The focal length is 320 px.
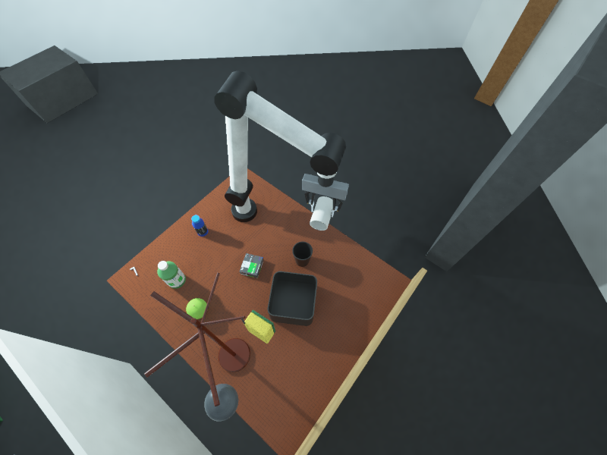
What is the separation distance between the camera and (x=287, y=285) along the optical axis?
47.81 inches

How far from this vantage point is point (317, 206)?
1169 millimetres

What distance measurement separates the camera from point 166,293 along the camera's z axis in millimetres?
1197

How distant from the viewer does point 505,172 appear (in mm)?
1295

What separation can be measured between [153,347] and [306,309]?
43.70 inches

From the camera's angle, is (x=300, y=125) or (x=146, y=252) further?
(x=146, y=252)

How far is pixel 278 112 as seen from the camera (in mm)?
839

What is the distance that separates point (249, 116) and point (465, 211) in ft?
3.980

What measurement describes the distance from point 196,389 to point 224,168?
1.497 m

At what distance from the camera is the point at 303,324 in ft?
3.681

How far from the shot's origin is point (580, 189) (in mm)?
2056

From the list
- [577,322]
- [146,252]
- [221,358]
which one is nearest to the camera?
[221,358]

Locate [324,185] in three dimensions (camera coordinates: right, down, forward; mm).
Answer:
(65, -132, 997)

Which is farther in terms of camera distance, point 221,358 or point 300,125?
point 221,358

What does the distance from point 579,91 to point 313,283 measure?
1036 mm

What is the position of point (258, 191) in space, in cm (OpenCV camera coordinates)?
(-20.3, -16.2, 143.4)

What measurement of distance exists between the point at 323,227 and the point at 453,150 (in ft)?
6.119

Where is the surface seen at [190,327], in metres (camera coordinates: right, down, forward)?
(-0.402, 0.356, 1.137)

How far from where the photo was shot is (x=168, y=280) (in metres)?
1.134

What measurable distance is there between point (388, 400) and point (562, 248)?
1560 mm

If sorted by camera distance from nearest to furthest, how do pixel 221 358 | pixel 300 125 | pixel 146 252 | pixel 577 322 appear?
pixel 300 125, pixel 221 358, pixel 146 252, pixel 577 322

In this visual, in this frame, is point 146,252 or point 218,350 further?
point 146,252

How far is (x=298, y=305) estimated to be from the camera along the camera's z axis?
117.6 centimetres
